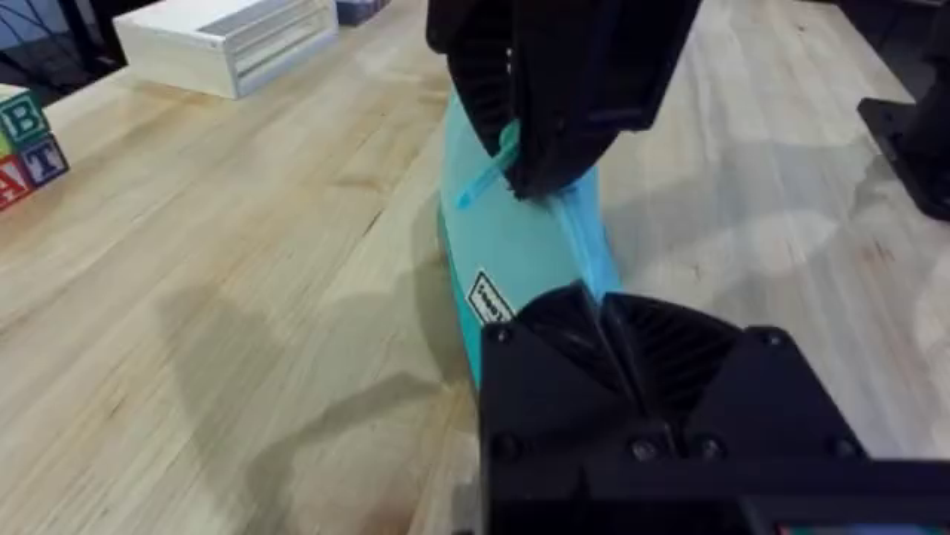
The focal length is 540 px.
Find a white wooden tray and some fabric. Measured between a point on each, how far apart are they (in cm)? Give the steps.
White wooden tray: pixel (239, 34), depth ≈ 50.3 cm
Fabric: pixel (585, 241), depth ≈ 21.0 cm
Gap across the image ≈ 33.4 cm
Depth gap = 50.3 - 21.0 = 29.3 cm
Straight-line distance = √(gap across the image² + depth gap²) = √(33.4² + 29.3²) = 44.4 cm
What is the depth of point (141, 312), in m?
0.296
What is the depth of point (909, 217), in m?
0.445
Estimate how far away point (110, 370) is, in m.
0.264
